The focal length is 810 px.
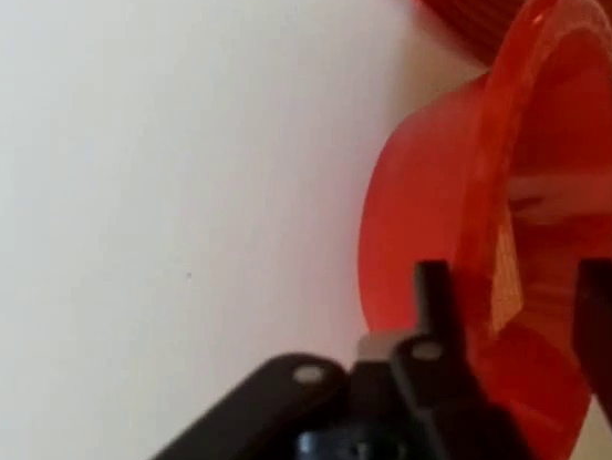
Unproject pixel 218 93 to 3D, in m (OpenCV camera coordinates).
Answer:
(-0.021, -0.033, 0.195)

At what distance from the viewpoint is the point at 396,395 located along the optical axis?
122mm

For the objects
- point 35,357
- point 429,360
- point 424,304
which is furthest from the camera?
point 35,357

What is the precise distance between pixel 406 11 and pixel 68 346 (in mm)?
134

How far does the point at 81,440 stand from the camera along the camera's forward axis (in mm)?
184

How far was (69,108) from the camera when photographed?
0.17 meters

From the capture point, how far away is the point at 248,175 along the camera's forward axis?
20.6 centimetres

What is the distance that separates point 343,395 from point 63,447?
0.09 meters

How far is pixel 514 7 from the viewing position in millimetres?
271

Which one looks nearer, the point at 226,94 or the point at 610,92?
the point at 226,94

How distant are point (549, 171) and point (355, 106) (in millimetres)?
68

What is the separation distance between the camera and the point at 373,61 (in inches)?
9.08

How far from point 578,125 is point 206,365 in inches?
5.04

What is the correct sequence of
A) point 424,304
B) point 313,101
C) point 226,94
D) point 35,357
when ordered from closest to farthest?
1. point 424,304
2. point 35,357
3. point 226,94
4. point 313,101

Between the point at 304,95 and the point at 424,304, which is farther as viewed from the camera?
the point at 304,95

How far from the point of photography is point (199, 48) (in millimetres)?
190

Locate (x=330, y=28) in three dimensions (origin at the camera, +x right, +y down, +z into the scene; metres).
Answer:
(0.007, -0.054, 0.217)

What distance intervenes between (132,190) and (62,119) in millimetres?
22

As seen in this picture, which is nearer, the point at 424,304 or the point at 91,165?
the point at 424,304

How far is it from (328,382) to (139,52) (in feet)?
0.31

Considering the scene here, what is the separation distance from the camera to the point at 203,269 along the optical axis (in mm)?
200

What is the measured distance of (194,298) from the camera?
7.87 inches

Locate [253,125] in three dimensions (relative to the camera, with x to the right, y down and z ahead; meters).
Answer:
(-0.013, -0.026, 0.204)
